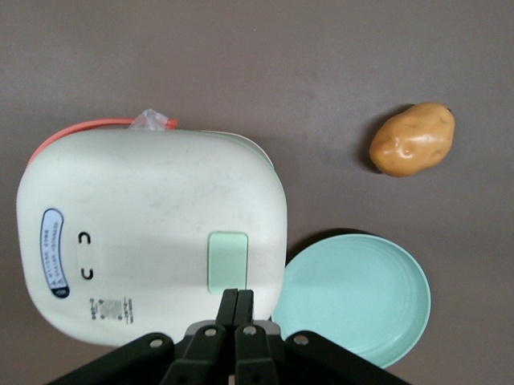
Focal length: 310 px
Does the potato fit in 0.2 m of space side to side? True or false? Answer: True
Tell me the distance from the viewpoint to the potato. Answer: By my estimate, the potato is 0.310 m from the camera.
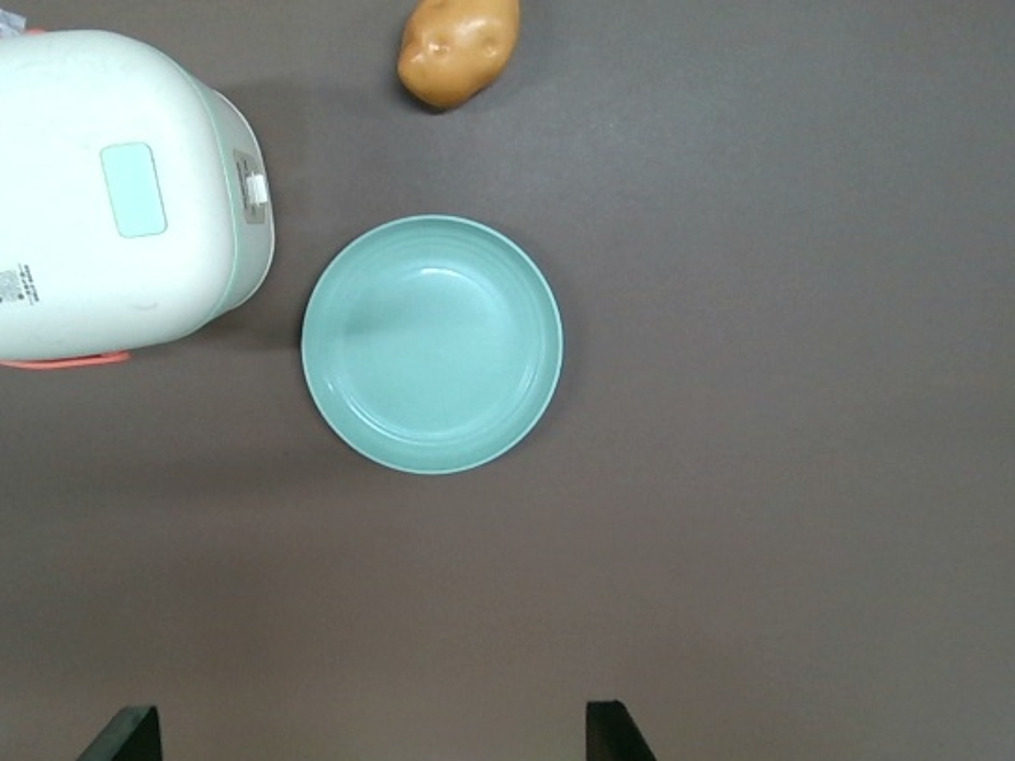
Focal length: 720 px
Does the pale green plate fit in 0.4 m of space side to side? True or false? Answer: True
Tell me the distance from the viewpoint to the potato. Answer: By my estimate, the potato is 0.457 m from the camera.
